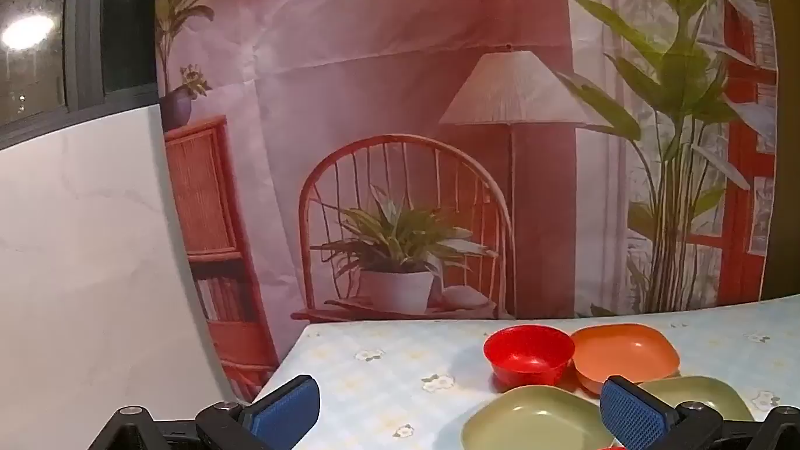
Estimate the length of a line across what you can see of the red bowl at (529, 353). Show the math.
Real size ≈ 11.1 cm
Edges: (488, 360), (574, 351)
Size in the image = sqrt((574 - 488)^2 + (360 - 351)^2) = 86 px
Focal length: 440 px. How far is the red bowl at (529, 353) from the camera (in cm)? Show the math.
Distance from the camera = focal length * real size / size in the image = 440 * 11.1 / 86 = 56.8 cm
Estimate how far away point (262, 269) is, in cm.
82.4
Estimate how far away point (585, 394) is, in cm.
50.7
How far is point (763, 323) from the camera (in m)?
0.594
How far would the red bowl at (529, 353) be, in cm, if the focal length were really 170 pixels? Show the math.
Distance from the camera = focal length * real size / size in the image = 170 * 11.1 / 86 = 21.9 cm
